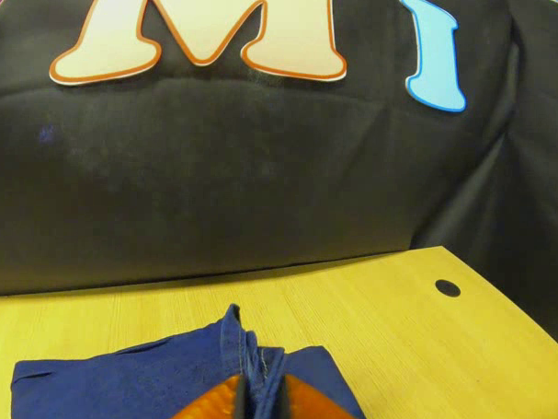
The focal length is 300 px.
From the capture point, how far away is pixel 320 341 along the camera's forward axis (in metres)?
0.310

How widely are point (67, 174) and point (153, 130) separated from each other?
106 mm

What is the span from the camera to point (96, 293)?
0.345m

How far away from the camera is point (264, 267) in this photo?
43.5cm

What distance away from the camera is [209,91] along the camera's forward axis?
269 mm

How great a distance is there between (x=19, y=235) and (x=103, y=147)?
17.0 cm

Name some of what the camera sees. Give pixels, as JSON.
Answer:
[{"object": "wooden table", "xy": [435, 359]}, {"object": "jeans", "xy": [104, 405]}]

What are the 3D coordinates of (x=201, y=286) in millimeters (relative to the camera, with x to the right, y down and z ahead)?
(-110, 122, 393)

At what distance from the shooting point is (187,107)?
0.882 feet

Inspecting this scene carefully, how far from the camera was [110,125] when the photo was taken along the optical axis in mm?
246

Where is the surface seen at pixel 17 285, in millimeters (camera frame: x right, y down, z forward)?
(-368, 97, 278)

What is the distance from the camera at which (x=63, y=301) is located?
314mm

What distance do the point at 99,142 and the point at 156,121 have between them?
62mm

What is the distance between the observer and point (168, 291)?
14.71 inches
